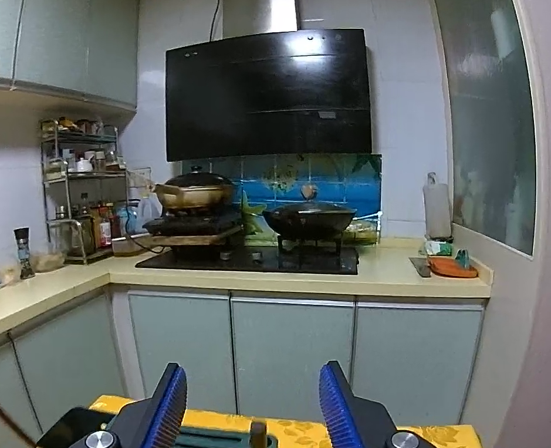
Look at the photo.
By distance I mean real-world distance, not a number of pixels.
Input: How long would a straight line from the spot at pixel (379, 266) to the spot at pixel (144, 200) be? Tell me briefly.
Output: Looks like 1.06 meters.
Input: How far back from the lens is the spot at pixel (249, 207)? Tell me briefly.
Output: 1.57 meters from the camera.
Input: Are the camera and the spot at pixel (198, 120) more than 0.6 meters apart?
Output: Yes.
Input: How far apart are the spot at pixel (259, 310) and the spot at pixel (249, 207) in real space, point to point? Tell me briefly.
Output: ~0.64 meters
Input: Which is the far one, the spot at pixel (379, 266) or the spot at pixel (433, 341)? Answer in a sentence.
Output: The spot at pixel (379, 266), it's more distant.
